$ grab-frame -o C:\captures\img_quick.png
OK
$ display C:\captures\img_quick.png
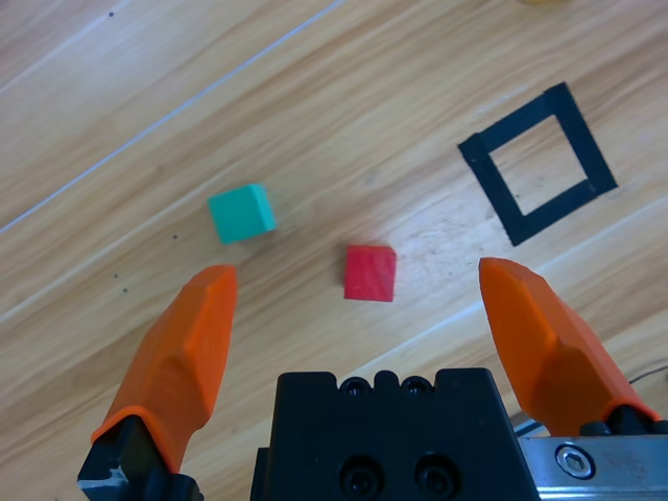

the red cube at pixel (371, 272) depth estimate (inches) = 13.0
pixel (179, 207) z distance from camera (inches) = 14.5
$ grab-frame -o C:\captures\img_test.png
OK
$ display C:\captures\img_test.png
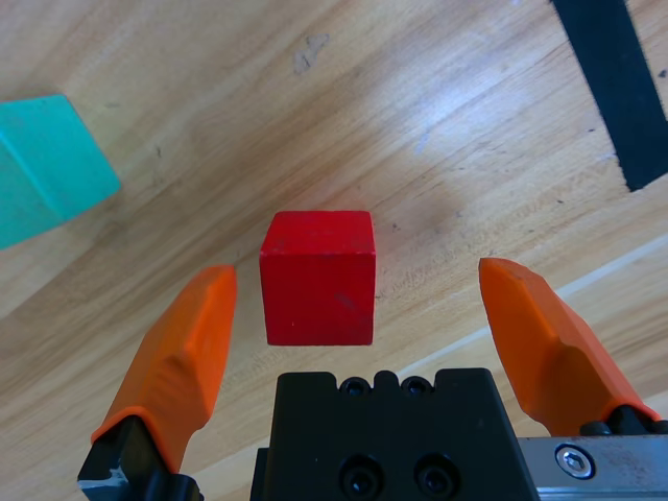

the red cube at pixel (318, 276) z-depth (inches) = 5.5
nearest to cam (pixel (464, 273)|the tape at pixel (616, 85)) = tape at pixel (616, 85)
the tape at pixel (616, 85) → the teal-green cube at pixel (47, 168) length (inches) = 8.0
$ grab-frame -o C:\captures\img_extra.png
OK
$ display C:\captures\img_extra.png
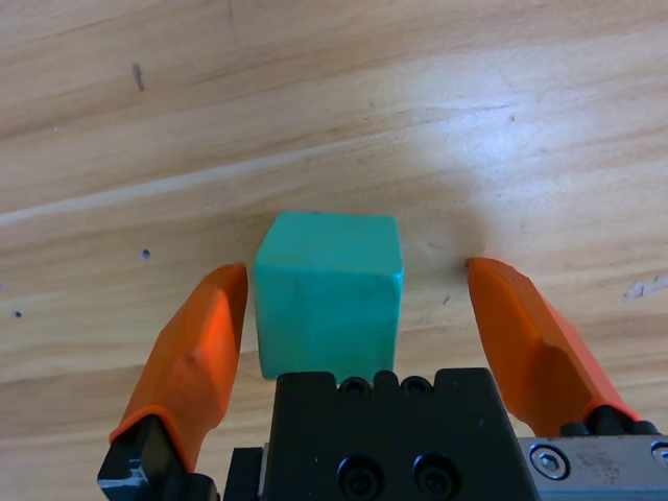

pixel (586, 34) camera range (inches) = 4.4
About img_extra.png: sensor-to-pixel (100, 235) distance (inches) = 6.0
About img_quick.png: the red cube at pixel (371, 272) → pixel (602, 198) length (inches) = 8.4
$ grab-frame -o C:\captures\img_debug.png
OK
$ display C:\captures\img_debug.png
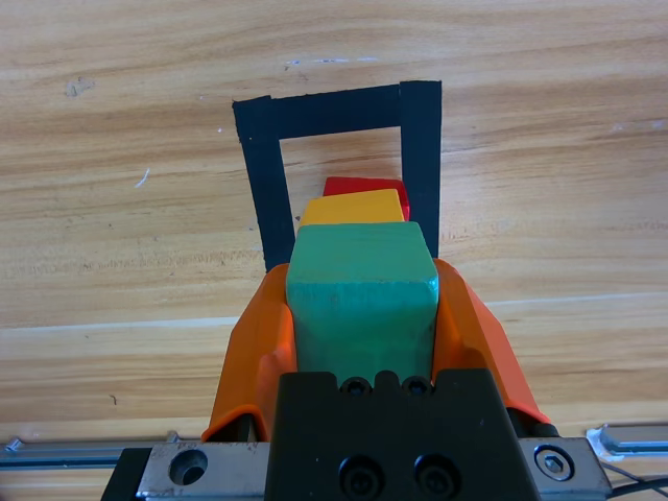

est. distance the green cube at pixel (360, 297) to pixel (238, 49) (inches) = 5.7
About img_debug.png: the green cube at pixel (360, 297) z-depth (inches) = 4.4
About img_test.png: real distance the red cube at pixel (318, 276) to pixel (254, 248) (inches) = 2.1
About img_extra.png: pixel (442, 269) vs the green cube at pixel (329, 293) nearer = green cube at pixel (329, 293)
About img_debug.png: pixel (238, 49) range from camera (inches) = 7.6
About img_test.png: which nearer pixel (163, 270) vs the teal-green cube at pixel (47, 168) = teal-green cube at pixel (47, 168)
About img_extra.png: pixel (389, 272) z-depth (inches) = 4.2
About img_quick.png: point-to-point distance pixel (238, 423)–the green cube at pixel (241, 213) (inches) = 8.2
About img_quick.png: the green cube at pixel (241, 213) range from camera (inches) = 12.8
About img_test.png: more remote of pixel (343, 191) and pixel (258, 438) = pixel (258, 438)
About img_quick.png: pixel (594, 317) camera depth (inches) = 14.4
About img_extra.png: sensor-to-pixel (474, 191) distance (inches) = 5.3
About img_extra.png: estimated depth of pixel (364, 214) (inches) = 5.5
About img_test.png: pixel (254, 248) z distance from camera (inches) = 7.2
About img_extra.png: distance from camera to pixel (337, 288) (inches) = 4.3
